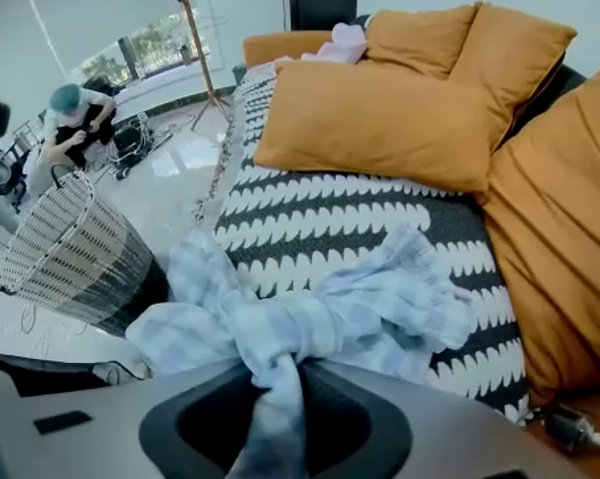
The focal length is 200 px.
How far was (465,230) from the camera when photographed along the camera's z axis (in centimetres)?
24.1

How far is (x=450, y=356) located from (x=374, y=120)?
285 mm

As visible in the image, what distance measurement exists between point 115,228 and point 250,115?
1.387 feet

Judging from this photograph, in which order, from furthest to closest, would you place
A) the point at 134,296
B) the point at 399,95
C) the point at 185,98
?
the point at 185,98 > the point at 134,296 > the point at 399,95

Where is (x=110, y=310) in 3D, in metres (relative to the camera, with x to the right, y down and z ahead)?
(-0.506, 0.181, 0.381)

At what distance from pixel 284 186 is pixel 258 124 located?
23.4 centimetres

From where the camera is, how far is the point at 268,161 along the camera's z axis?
0.31 meters

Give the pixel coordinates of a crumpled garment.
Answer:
(320,321)

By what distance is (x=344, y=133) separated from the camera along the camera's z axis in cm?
25.7

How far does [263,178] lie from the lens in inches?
12.02

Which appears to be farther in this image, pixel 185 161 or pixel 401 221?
pixel 185 161

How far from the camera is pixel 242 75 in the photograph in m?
1.44

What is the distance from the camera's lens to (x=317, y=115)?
0.846 feet

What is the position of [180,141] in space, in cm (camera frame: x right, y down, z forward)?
(-82.3, -71.2, 121.9)

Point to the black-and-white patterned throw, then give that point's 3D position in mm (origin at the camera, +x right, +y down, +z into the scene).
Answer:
[360,215], at (75, -30, 249)

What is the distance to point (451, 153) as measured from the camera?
0.761 ft

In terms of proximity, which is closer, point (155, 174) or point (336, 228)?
point (336, 228)

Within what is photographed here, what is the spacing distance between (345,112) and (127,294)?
2.043 feet

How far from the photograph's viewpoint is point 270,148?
304 mm
